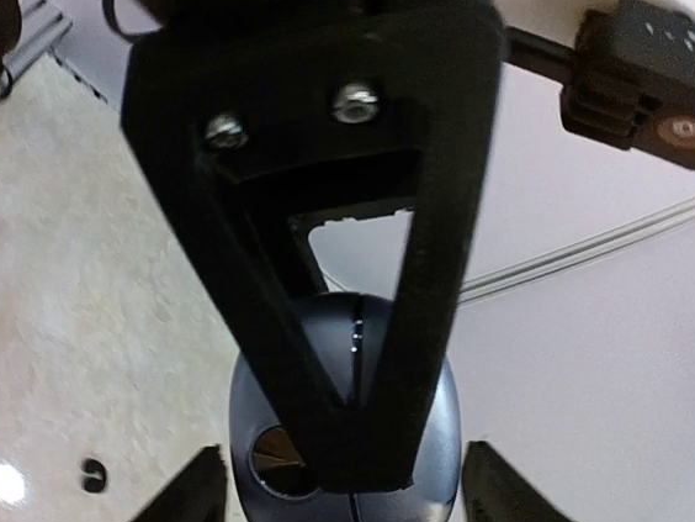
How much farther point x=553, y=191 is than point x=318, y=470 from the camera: 0.493 metres.
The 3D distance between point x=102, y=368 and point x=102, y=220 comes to 0.134 metres.
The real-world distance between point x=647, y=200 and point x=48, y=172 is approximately 0.793 metres.
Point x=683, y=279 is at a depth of 0.526 metres.
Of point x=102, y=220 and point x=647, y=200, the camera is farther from point x=647, y=200.
